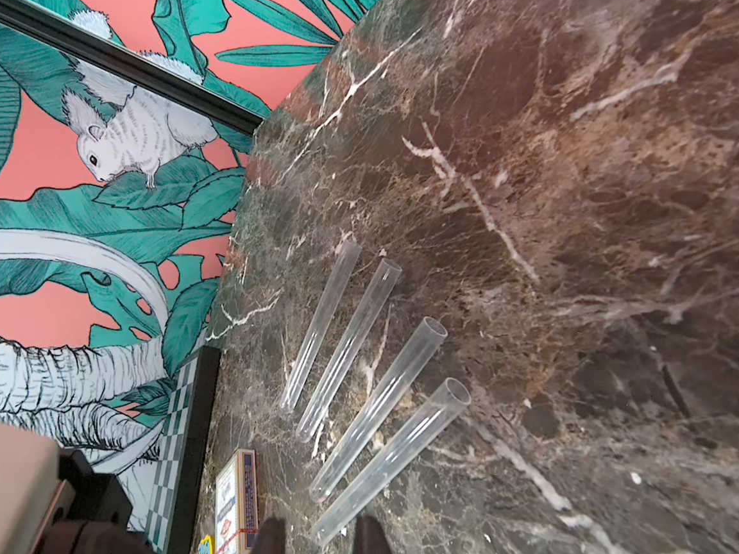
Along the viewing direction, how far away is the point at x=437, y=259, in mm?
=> Around 267 mm.
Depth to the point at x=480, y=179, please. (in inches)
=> Looks like 10.1 in.
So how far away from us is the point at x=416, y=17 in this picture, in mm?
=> 362 mm.
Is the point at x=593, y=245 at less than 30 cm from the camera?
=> Yes.
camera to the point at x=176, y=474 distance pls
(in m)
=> It's 0.508 m away.
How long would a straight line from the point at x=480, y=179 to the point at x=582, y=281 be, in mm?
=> Roughly 87 mm.
